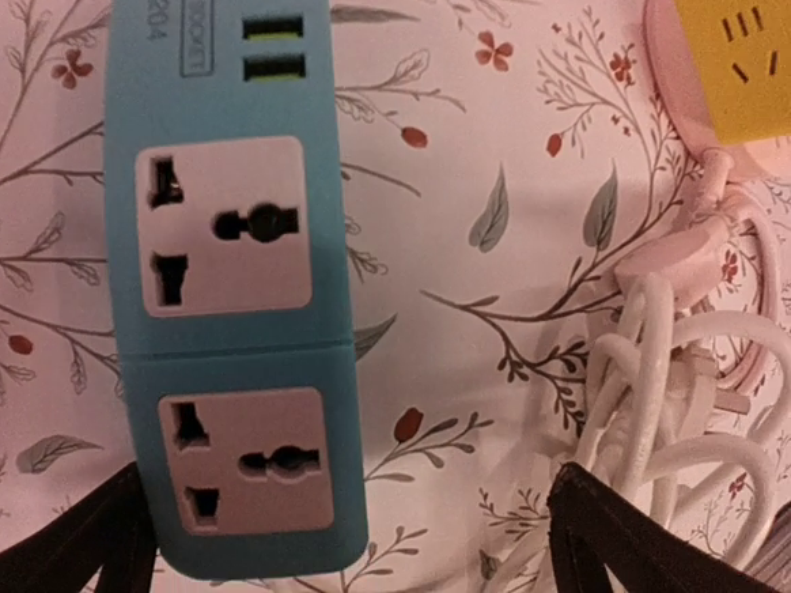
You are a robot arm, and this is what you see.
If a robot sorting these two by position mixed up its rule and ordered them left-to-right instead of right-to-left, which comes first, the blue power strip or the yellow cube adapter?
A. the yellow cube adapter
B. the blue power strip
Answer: B. the blue power strip
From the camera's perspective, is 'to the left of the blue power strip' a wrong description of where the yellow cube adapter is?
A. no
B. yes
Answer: B. yes
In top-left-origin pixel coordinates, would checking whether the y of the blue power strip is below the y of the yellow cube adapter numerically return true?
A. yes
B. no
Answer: B. no
